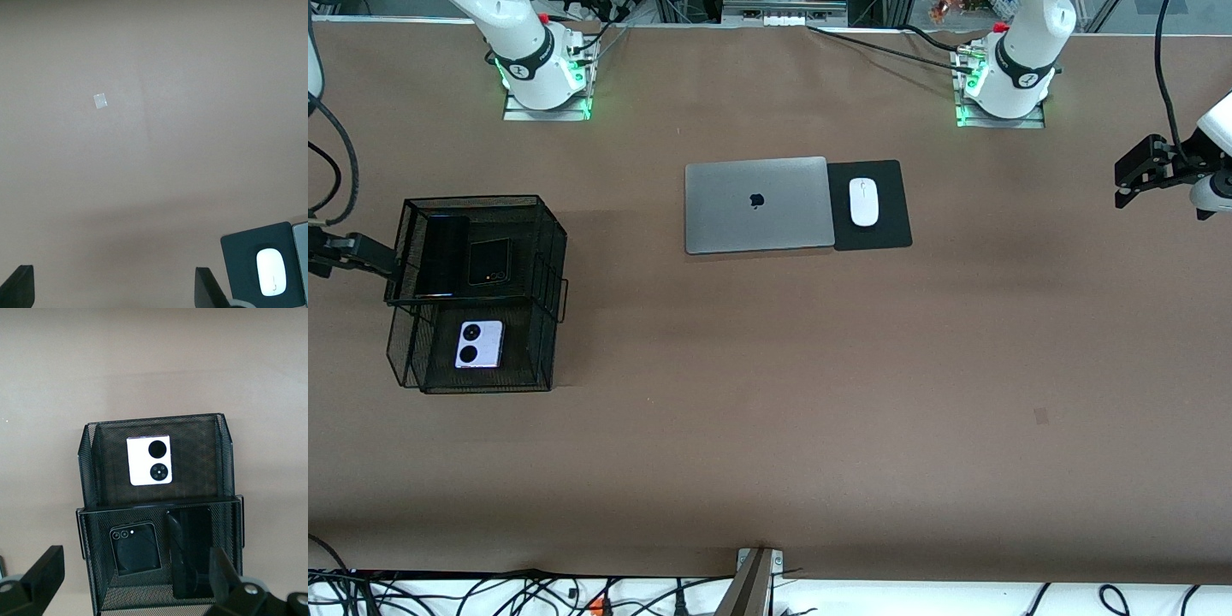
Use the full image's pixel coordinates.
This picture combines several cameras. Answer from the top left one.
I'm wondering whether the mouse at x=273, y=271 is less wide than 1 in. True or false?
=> false
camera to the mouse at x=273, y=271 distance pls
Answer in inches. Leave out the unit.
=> 24.2
